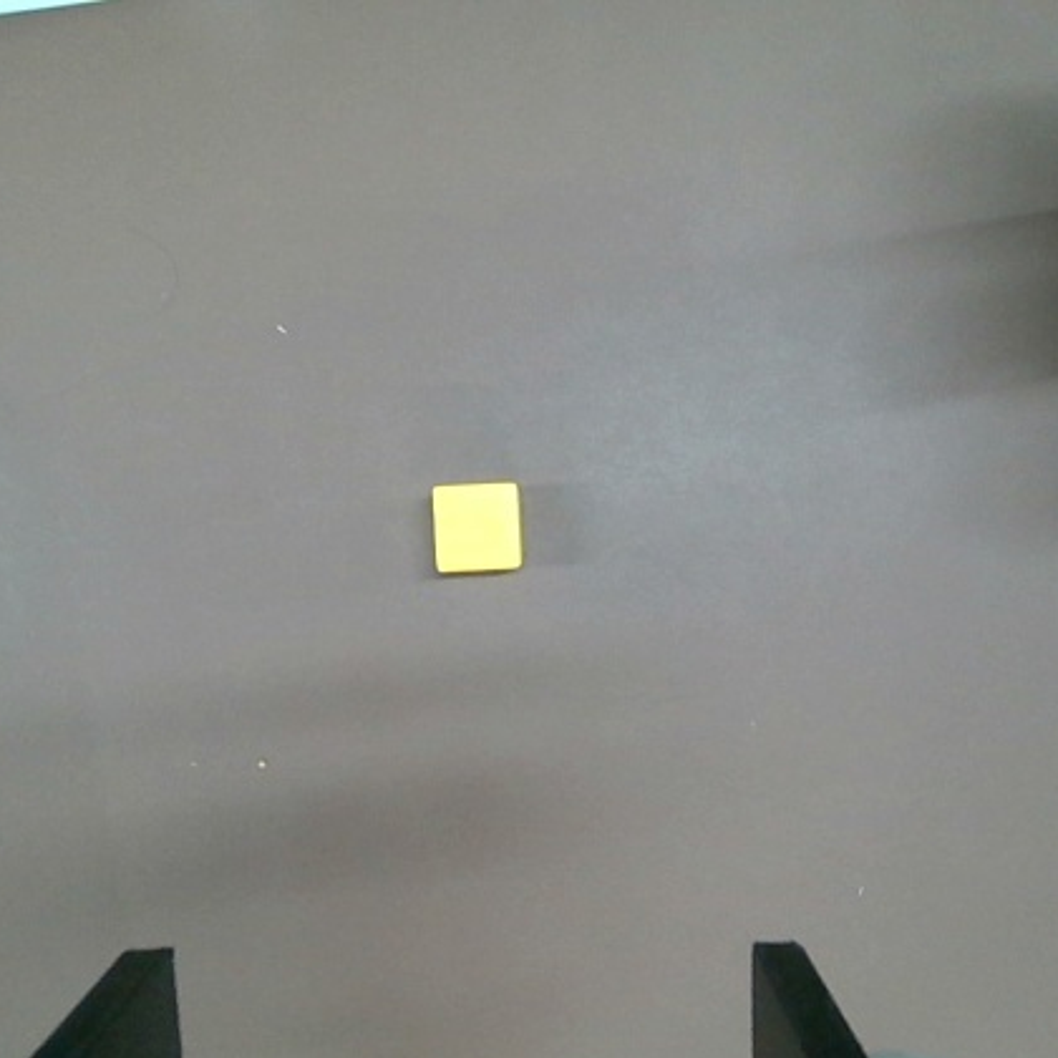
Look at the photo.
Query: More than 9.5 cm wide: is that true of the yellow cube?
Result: no
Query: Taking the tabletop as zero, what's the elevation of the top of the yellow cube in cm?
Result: 4.4 cm
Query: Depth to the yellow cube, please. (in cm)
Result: 56.8 cm
